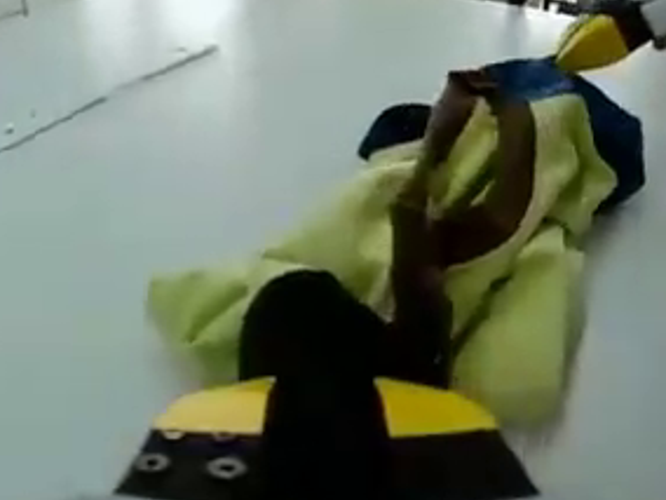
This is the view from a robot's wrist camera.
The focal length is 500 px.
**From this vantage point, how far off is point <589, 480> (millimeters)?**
155

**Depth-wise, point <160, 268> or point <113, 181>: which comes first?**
point <160, 268>

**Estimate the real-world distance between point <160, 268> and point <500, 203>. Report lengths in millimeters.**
172

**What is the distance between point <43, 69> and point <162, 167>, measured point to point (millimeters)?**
351

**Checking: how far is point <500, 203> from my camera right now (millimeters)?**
199

